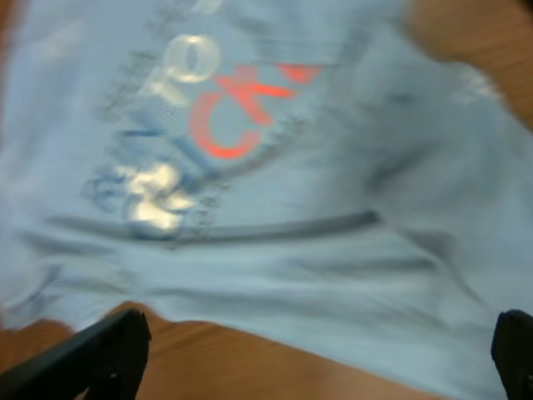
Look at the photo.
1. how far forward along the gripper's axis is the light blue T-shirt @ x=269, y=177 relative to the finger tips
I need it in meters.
Approximately 0.241m.
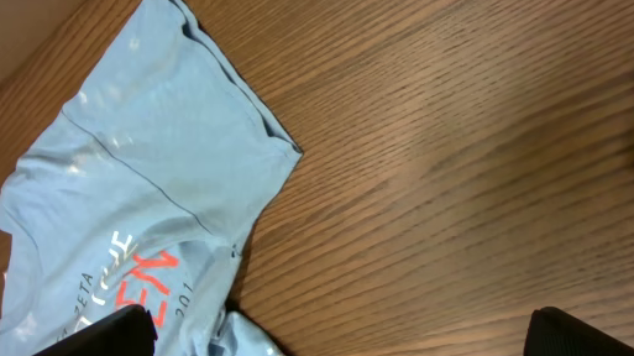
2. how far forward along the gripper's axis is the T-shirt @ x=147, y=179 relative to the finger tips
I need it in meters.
Approximately 0.262m.
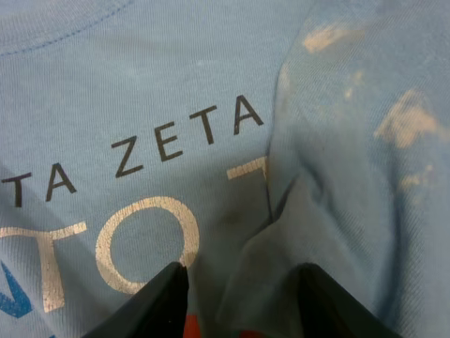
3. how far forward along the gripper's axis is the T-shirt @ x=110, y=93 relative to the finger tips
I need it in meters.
Approximately 0.054m.
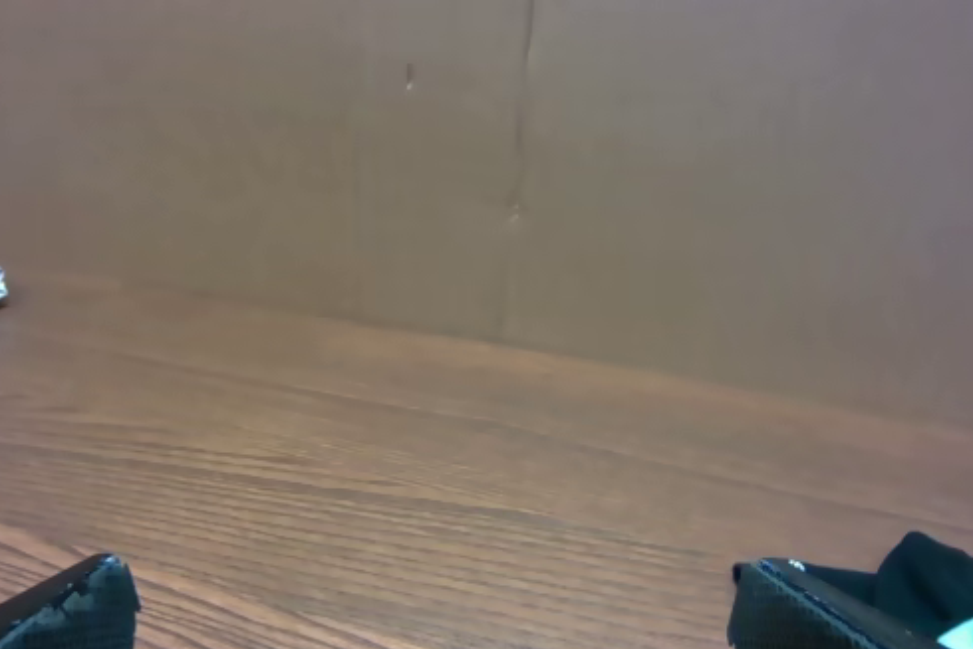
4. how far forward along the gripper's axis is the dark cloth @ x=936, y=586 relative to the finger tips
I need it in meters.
Approximately 0.186m.
